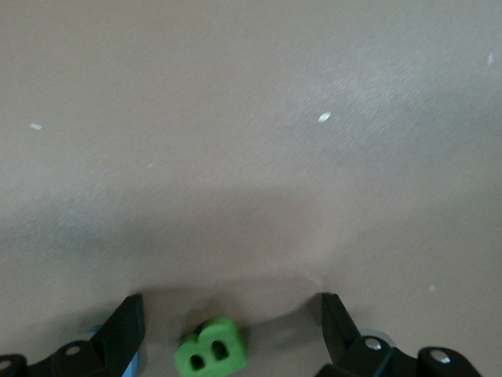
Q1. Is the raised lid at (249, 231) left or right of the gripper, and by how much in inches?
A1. No raised lid visible.

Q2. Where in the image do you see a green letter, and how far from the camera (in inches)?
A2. (210, 350), 5.5 in

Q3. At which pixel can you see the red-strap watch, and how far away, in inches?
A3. Not in frame.

